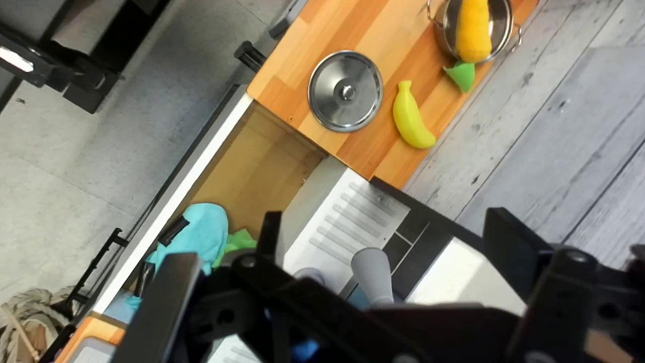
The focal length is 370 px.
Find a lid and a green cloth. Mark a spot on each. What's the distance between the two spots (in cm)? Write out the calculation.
Lid: at (345, 83), depth ≈ 42.8 cm
Green cloth: at (240, 241), depth ≈ 51.5 cm
Difference in the image plane ≈ 24.2 cm
Depth difference = 51.5 − 42.8 = 8.7 cm
Straight-line distance = √(difference in the image plane² + depth difference²) = √(24.2² + 8.7²) = 25.7 cm
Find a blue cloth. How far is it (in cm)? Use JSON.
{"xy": [202, 237], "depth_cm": 51.0}
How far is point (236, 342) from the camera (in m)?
0.498
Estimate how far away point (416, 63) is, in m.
0.452
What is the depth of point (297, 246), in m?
0.494
